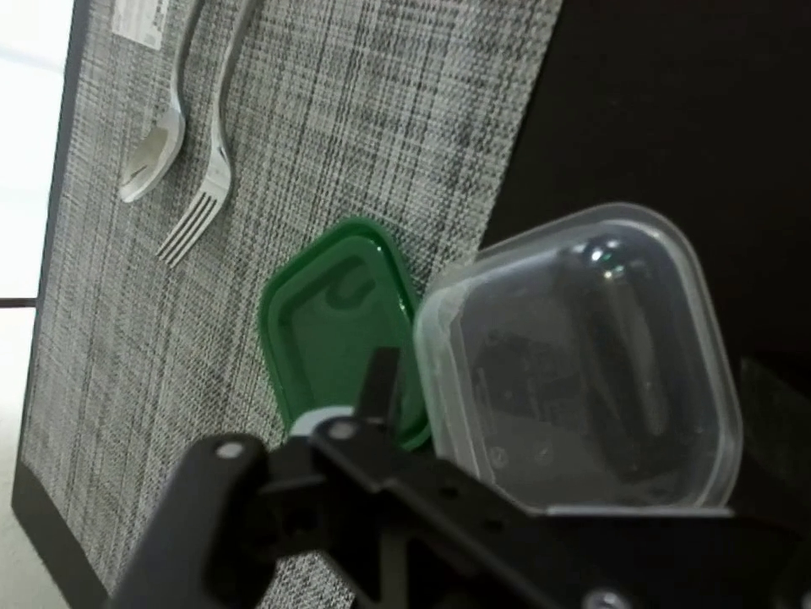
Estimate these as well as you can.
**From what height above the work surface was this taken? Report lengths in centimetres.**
The camera is at 17.0 cm.

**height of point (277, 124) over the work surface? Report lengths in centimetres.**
Its height is 0.0 cm.

